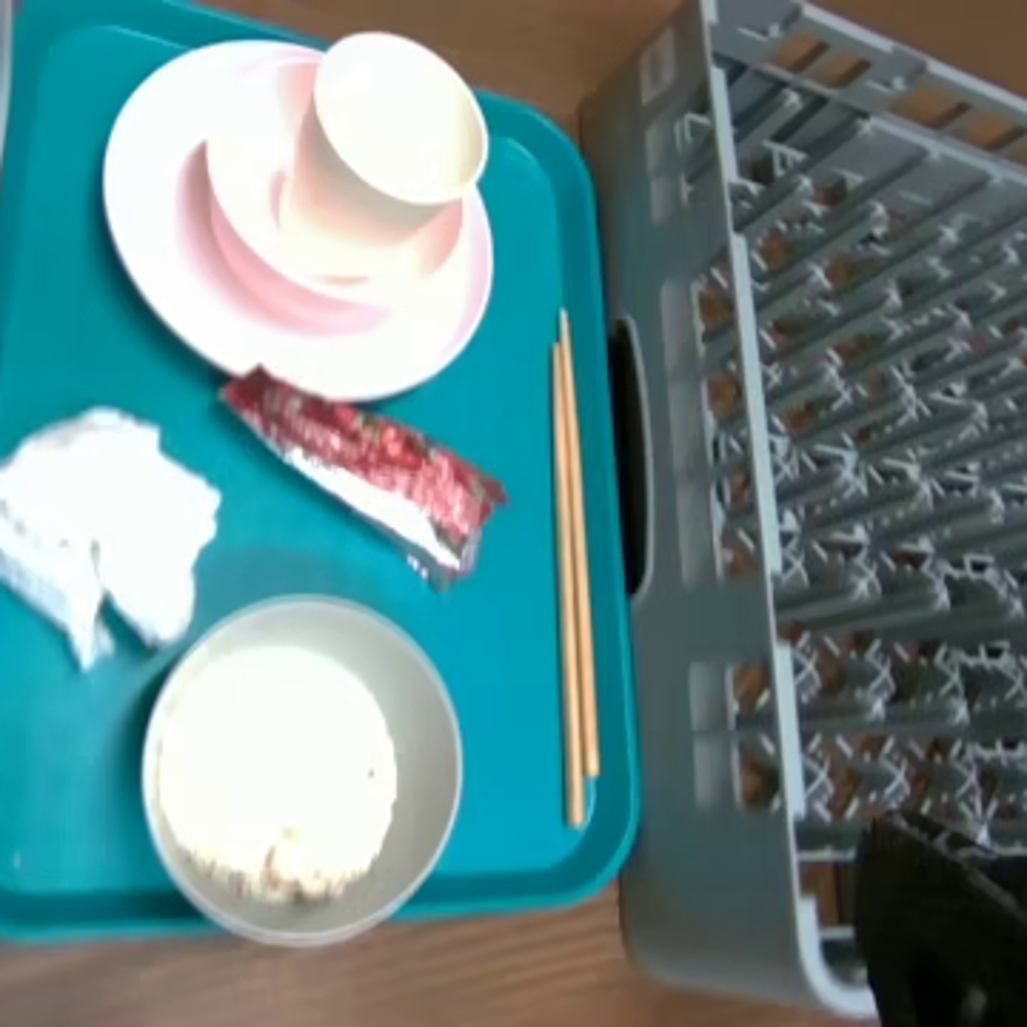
Query: Facing the lens head-on, would the white napkin near (87,514) be off to your right or left? Format: JSON
Result: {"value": "right"}
Query: A person stands in front of the camera, facing it. Which of their hands, left or right, is farther from the pale grey bowl near (315,623)? Format: JSON
Result: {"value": "left"}
